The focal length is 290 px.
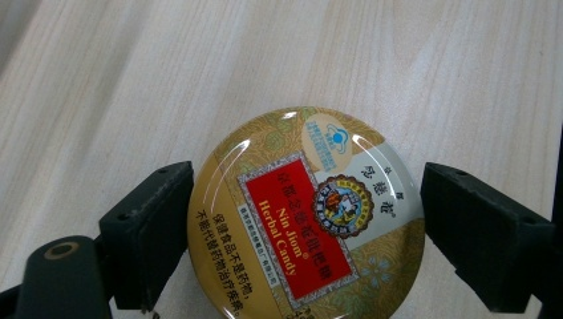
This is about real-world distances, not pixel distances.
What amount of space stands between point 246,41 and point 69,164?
8.4 cm

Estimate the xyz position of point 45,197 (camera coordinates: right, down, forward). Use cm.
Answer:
(-8.7, 1.4, 10.6)

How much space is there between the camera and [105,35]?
0.117 metres

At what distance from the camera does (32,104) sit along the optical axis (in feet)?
0.365

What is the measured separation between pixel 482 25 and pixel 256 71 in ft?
0.335

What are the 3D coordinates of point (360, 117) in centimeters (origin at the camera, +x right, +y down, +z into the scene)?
(3.2, -1.7, 11.7)

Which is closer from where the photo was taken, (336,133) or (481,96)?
(336,133)

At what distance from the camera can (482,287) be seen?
68 mm

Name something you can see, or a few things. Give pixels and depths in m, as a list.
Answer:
- pale wooden worktop (432, 60): 0.123 m
- pale wooden table (166, 80): 0.115 m
- round gold-and-red candy tin (306, 219): 0.085 m

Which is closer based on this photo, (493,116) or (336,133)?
(336,133)

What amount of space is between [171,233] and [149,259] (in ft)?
0.037

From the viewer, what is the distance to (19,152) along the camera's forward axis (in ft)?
0.354

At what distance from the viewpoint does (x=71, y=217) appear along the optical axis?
0.105m

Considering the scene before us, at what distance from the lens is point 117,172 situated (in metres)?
0.108

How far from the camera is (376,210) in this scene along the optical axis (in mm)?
87

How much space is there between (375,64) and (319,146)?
5.6cm

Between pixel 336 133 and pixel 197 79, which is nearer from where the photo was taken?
pixel 336 133

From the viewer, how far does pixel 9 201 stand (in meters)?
0.105
